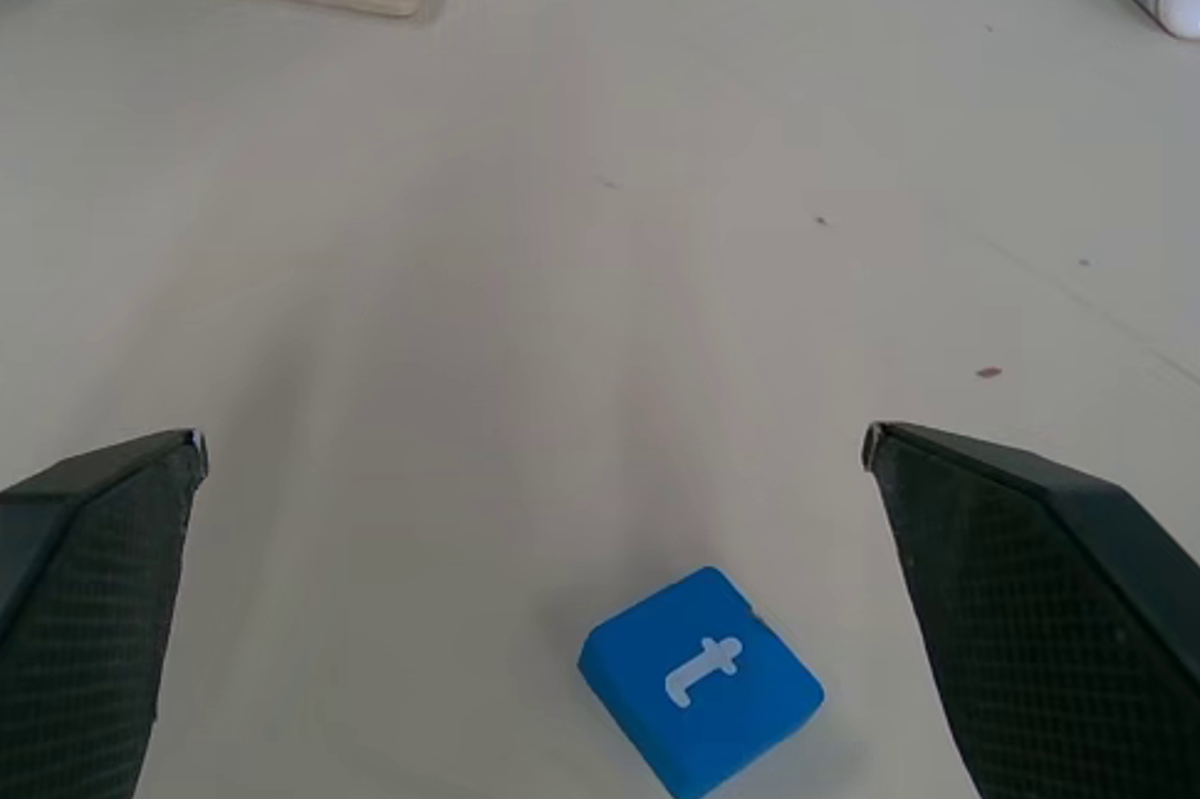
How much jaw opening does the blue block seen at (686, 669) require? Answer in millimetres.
32
